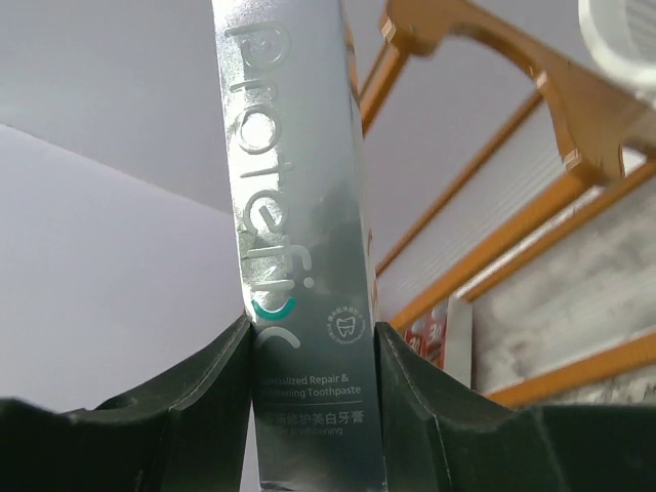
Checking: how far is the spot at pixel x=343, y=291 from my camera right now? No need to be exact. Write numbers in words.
five inches
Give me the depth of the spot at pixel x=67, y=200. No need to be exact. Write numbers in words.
twenty-seven inches
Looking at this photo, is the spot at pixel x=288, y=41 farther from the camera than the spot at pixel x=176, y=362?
yes
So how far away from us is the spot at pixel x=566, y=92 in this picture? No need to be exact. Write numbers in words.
twelve inches
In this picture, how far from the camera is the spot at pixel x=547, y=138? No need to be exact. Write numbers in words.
twenty-one inches
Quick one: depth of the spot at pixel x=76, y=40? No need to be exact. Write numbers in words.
twenty-two inches
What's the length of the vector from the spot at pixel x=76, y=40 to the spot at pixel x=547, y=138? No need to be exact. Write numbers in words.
twenty-six inches
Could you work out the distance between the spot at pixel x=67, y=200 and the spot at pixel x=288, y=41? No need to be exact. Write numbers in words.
twenty-nine inches
